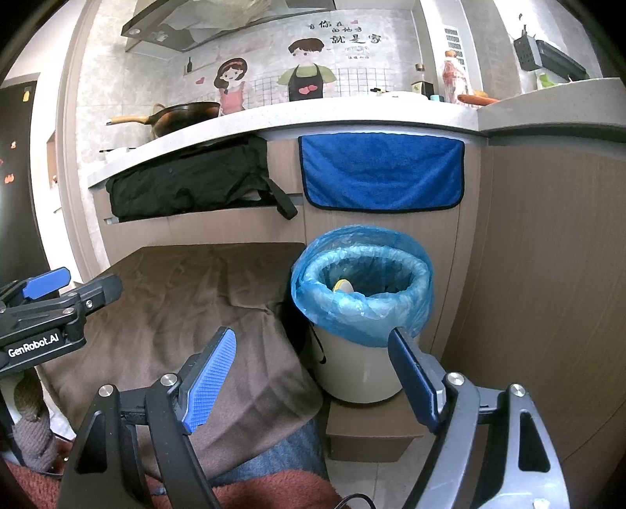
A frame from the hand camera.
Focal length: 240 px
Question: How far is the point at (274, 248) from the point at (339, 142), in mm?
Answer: Roughly 284 mm.

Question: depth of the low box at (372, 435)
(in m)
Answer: Roughly 0.390 m.

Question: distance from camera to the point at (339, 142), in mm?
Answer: Roughly 456 mm.

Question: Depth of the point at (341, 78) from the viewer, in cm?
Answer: Roughly 82.4 cm.

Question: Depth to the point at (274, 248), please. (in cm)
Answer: Roughly 56.9 cm.

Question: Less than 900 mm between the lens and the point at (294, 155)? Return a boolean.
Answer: True

